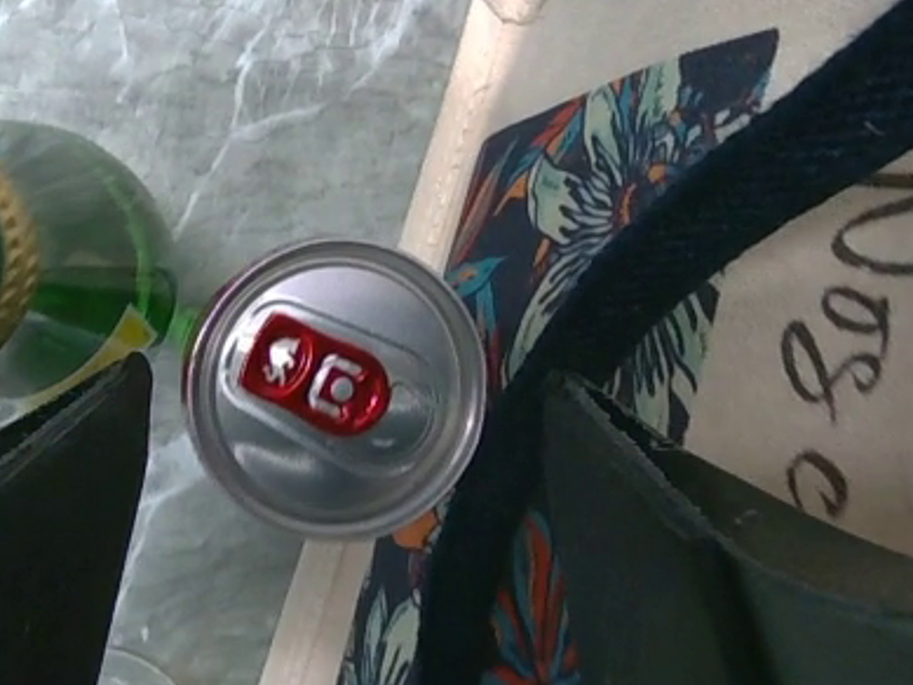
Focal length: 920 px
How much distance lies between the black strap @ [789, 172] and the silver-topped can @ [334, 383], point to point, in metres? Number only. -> 0.077
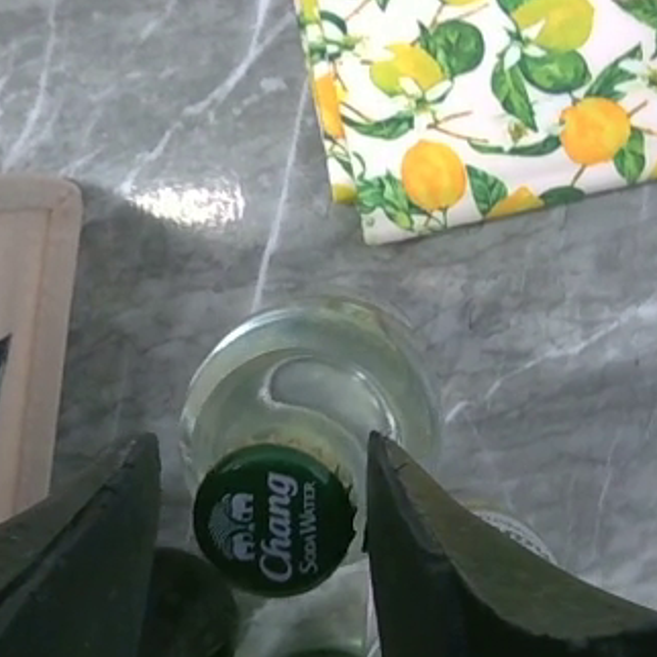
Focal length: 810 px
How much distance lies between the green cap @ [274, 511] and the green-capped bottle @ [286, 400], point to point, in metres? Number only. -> 0.038
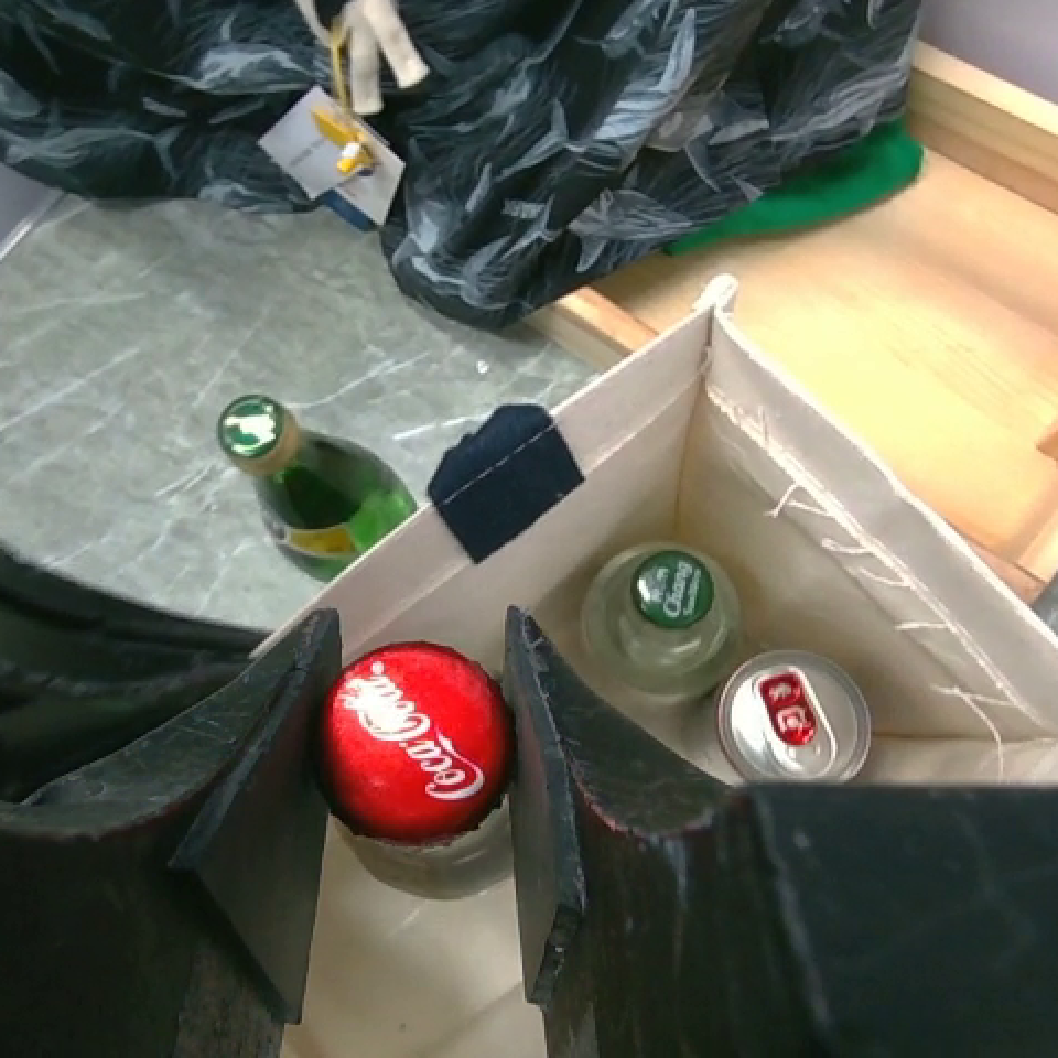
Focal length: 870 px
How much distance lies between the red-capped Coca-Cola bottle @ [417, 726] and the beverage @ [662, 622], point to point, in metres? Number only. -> 0.190
